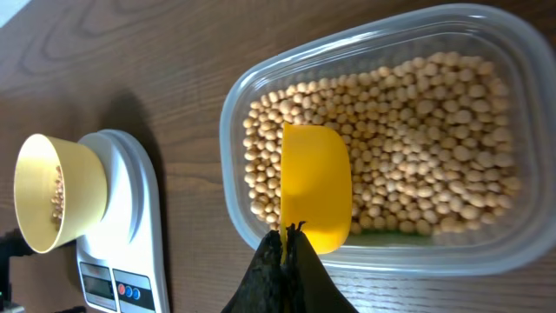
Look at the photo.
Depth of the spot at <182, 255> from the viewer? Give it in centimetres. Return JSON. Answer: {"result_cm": 29.9}
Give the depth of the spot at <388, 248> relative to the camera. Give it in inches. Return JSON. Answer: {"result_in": 5.4}
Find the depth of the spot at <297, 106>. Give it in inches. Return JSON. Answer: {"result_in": 7.0}
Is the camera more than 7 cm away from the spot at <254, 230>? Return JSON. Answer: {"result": true}
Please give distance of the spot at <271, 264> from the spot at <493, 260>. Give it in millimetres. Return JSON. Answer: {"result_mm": 95}
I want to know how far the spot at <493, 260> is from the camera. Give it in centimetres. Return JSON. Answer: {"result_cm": 11.0}
